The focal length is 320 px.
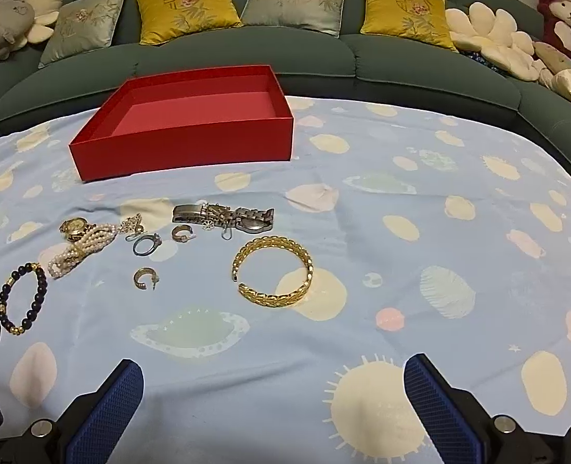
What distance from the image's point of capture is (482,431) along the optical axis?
0.193ft

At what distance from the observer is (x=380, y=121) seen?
0.43 meters

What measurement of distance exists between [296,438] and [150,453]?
7.8 centimetres

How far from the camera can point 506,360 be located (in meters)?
0.17

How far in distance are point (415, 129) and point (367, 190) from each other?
200 millimetres

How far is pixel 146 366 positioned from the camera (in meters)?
0.16

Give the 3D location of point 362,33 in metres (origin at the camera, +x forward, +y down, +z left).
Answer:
(1.132, -0.843, -0.329)

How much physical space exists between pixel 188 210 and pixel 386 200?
0.585ft

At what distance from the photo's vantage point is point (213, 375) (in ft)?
0.54

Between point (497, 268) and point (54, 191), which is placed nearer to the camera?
point (497, 268)

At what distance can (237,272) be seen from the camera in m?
0.22

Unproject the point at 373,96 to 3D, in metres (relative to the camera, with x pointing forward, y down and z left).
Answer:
(0.952, -0.445, -0.285)

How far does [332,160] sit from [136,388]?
0.30 metres

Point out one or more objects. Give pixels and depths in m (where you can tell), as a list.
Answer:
- pearl strand (82,250)
- silver watch (255,223): 0.258 m
- gold cuff bangle (273,270)
- empty red box (187,143): 0.299 m
- dark bead bracelet (22,298)
- light blue planet-print cloth (452,239): 0.256 m

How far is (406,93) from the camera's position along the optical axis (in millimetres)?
924

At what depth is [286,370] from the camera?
0.17m

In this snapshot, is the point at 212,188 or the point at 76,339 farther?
the point at 212,188

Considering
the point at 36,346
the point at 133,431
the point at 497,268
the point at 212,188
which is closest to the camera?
the point at 133,431
